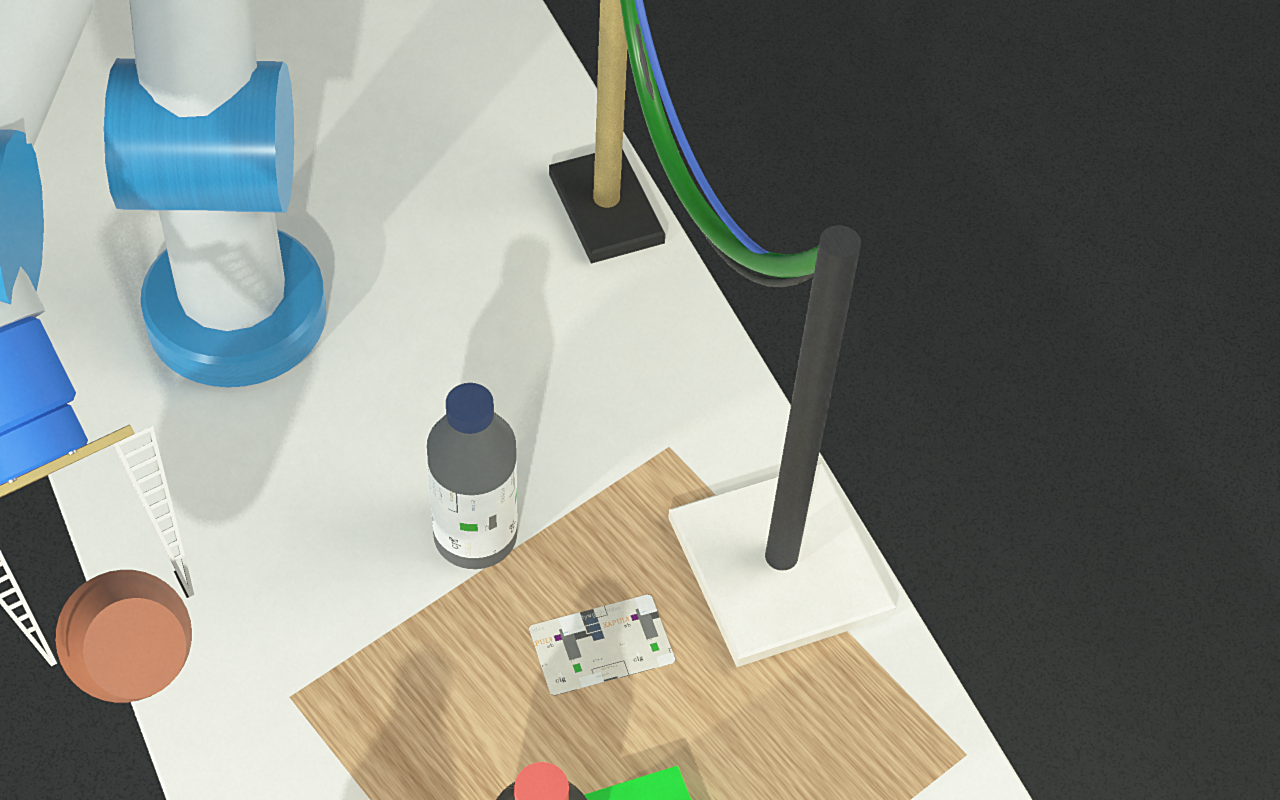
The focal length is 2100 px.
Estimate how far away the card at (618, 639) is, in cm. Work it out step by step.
Real size ≈ 8.4 cm
Endpoints: (540, 661), (662, 627)
Apparent size = sqrt((662 - 540)^2 + (661 - 627)^2) = 127 px
Depth = focal length * real size / apparent size = 2100 * 8.4 / 127 = 138.9 cm
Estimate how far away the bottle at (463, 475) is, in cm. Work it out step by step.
Real size ≈ 5.6 cm
Endpoints: (429, 475), (516, 475)
Apparent size = 516 - 429 = 87 px
Depth = focal length * real size / apparent size = 2100 * 5.6 / 87 = 135.2 cm
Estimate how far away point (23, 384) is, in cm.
109.8
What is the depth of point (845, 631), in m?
1.40
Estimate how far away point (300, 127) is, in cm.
164.2
